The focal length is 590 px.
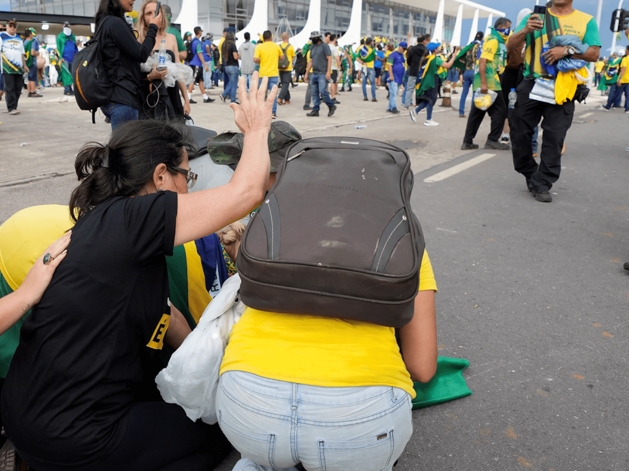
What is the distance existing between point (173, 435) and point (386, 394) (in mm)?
729

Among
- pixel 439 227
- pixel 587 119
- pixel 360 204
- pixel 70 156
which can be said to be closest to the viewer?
pixel 360 204

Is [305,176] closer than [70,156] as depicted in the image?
Yes

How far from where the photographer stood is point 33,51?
1714 centimetres

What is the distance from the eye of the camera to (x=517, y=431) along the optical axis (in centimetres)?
240

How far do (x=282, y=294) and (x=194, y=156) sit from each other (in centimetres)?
137

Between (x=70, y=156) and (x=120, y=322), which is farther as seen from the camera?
(x=70, y=156)

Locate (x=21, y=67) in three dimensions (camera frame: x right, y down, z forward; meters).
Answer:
(-5.91, -3.41, 11.03)

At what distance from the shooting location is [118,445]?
1671 millimetres

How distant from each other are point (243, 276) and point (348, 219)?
0.31m

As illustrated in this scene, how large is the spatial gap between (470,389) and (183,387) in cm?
139

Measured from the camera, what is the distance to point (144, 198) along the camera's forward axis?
161 cm

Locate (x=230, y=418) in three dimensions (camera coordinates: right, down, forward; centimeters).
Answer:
(-23, 49, 155)

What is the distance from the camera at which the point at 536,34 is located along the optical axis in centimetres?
586

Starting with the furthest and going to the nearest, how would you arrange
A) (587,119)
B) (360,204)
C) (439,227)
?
1. (587,119)
2. (439,227)
3. (360,204)

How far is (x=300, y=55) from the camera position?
793 inches

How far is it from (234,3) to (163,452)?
139ft

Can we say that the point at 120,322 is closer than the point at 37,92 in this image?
Yes

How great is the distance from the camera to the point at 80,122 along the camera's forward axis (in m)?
10.5

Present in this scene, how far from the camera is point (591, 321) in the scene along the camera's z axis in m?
3.42

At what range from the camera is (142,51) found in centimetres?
469

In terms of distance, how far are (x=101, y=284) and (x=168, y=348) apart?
719 mm

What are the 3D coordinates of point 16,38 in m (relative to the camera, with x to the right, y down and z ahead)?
(-5.88, -3.92, 10.76)
